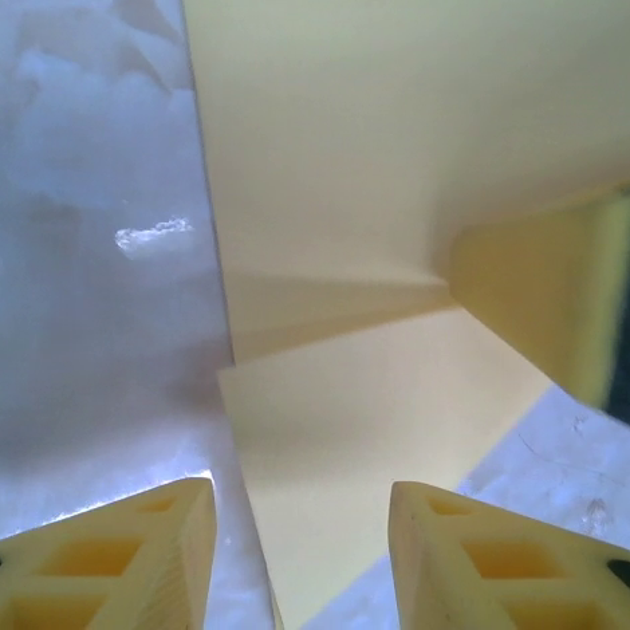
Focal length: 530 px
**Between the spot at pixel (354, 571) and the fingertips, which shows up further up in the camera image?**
the fingertips

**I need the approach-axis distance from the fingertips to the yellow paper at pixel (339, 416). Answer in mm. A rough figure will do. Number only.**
51

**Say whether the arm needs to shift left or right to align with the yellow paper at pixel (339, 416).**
right

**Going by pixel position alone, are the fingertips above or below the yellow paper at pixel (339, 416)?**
below

